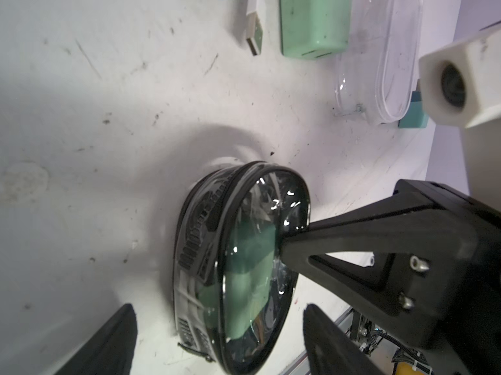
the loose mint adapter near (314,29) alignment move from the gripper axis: right: 4.9cm; up: 10.8cm
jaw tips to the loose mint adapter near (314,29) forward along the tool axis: 8.0cm
